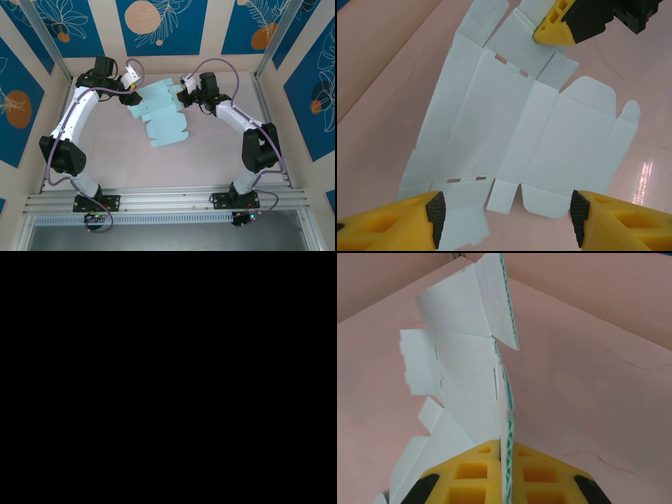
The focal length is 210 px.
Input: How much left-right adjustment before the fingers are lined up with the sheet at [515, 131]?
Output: 1.1 cm right
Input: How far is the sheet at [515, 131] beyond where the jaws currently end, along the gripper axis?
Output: approximately 18.3 cm
